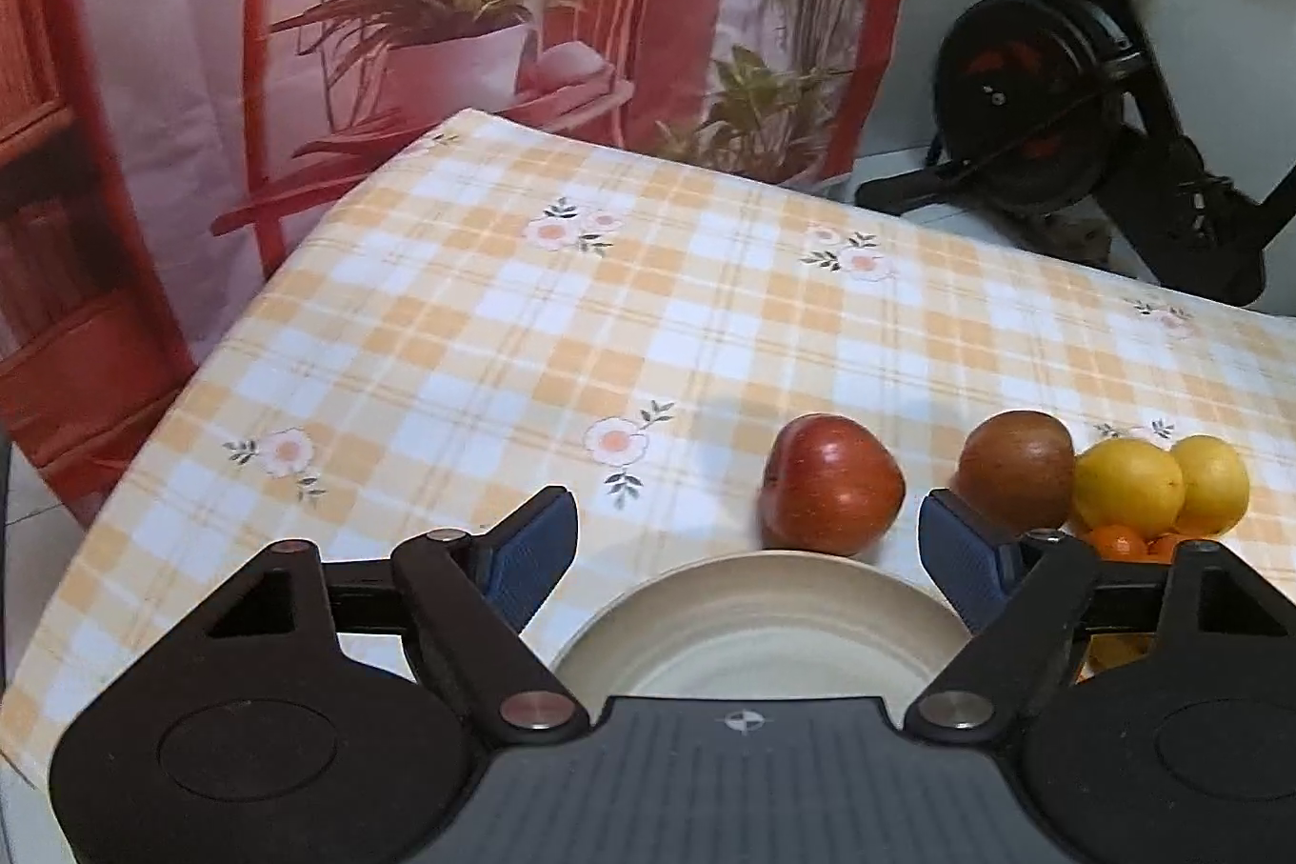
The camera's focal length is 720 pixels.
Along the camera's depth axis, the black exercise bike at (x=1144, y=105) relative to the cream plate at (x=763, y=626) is farther.
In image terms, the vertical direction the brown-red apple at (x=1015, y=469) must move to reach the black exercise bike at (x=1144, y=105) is up.
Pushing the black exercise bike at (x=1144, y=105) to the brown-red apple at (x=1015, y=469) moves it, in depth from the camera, closer
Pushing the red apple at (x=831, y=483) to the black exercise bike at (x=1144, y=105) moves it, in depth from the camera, farther
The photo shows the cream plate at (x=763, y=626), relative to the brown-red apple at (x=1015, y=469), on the left.
